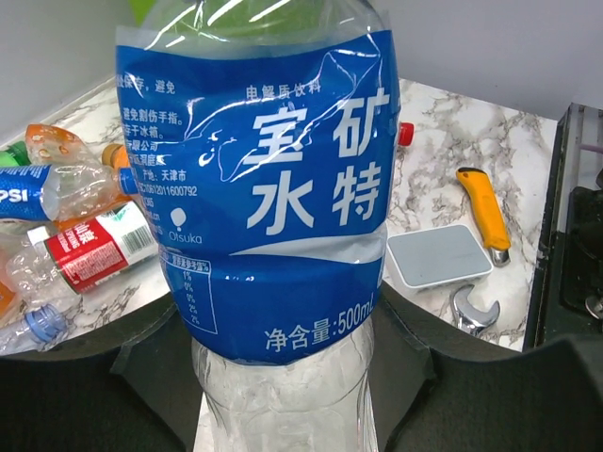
How much distance separates the camera from the bottle at pixel (274, 187) in inches? Answer: 2.7
How far away from the viewer does the spot at pixel (222, 169) sit in inches? Answer: 2.7
Is the spot at pixel (514, 190) set back farther from the camera than the spot at pixel (222, 216)? Yes or no? Answer: Yes.
how much further is the spot at pixel (28, 94) than the spot at pixel (349, 244) from the cam
Give it in inches. Answer: 18.7
How much distance lies between the spot at pixel (349, 244) and the bottle at pixel (274, 187), point to point in inches? Answer: 0.8
What's the z-distance of the spot at pixel (99, 23) from the camera in inches? Answer: 23.8
i need the depth for the spot at pixel (95, 319)
Give it in inches. Answer: 14.5
Tell me the distance between the spot at pixel (28, 94) and the spot at pixel (99, 23). Give it in inches. Answer: 6.6
